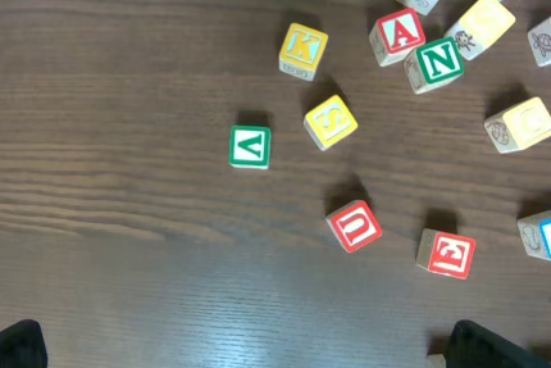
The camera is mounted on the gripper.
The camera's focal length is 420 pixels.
Operator: Give the straight-line distance between the yellow-faced cube at pixel (331, 125) and the tool tip. [mm]
Robot: 248 mm
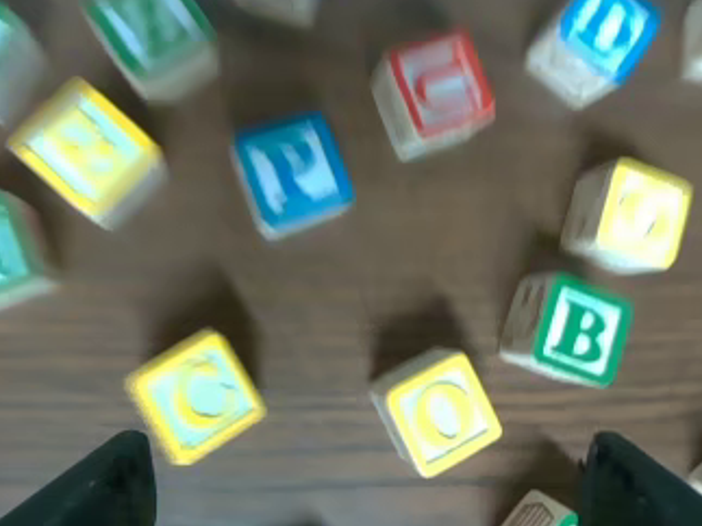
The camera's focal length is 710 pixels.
Operator: Give the straight-line distance between the blue-edged cube at pixel (296, 183) and the tool tip. [mm]
Robot: 139 mm
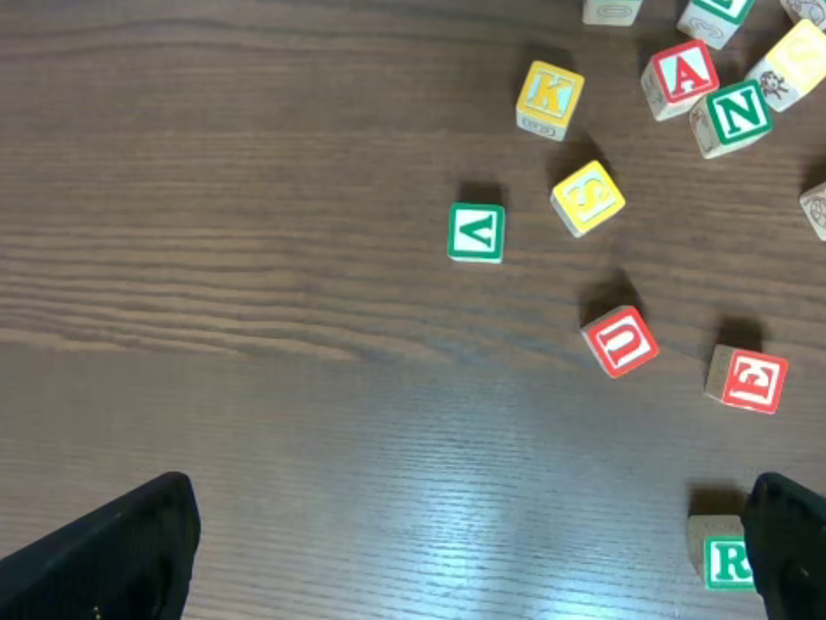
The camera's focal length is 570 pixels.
Operator: Give the straight-line distance between the yellow-faced cube at pixel (587, 199) and the tool tip. [mm]
Robot: 246 mm
